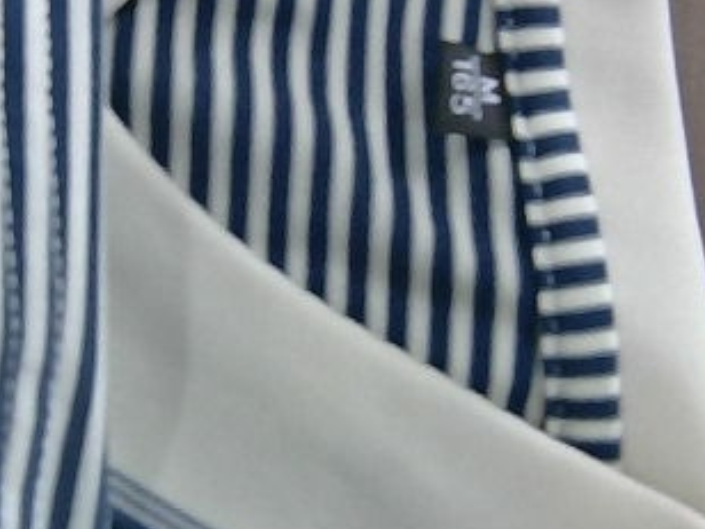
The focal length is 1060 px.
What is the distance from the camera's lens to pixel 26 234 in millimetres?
136

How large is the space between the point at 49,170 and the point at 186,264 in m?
0.024

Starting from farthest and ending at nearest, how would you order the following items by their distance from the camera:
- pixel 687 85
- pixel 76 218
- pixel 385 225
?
pixel 687 85
pixel 385 225
pixel 76 218

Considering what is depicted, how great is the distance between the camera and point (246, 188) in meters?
0.156

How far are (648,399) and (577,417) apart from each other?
0.011m

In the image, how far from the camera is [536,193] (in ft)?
0.537

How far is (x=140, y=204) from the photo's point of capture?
0.150 m

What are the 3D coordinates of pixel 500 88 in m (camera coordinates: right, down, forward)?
(0.022, -0.027, 0.165)

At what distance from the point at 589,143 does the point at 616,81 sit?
0.012 metres

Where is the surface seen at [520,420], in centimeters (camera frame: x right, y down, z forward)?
(2.4, 2.3, 16.1)

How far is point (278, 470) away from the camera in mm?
151

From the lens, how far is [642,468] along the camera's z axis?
0.165 meters

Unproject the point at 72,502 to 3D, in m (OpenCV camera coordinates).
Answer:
(-0.037, 0.032, 0.140)

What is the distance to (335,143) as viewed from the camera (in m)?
0.161

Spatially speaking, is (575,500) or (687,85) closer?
(575,500)

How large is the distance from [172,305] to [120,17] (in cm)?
4.4

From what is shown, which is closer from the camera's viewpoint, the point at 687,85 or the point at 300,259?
the point at 300,259

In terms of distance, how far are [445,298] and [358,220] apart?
0.69 inches

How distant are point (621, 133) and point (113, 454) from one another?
9.2cm

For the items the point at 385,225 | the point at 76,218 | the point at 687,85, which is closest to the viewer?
the point at 76,218

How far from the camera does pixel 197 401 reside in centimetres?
14.9

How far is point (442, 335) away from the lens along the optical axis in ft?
0.536

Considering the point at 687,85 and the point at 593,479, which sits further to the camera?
the point at 687,85
